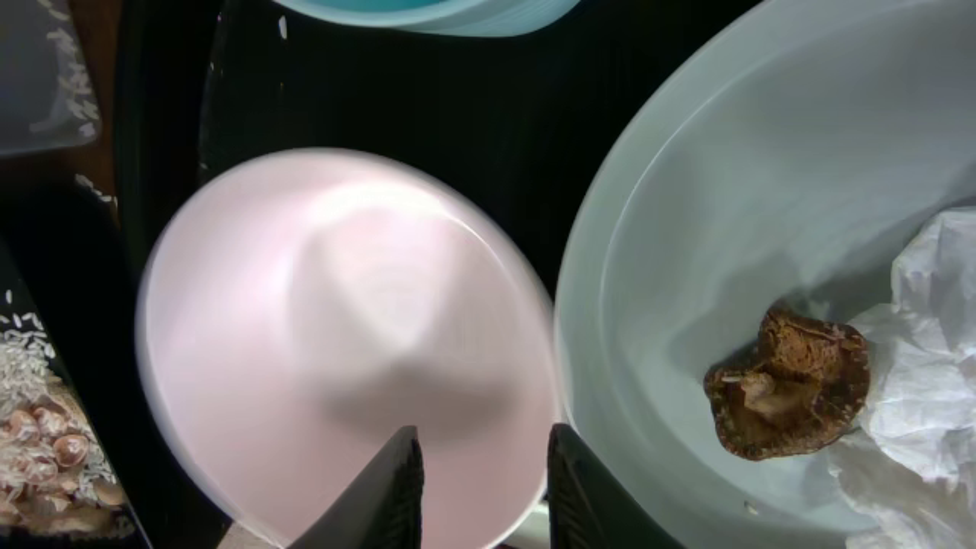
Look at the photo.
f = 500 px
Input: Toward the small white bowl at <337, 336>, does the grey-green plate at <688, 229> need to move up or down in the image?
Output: down
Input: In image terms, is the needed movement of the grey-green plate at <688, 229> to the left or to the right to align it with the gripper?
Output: left
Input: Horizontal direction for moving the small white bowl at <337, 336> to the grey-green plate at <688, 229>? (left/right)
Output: right
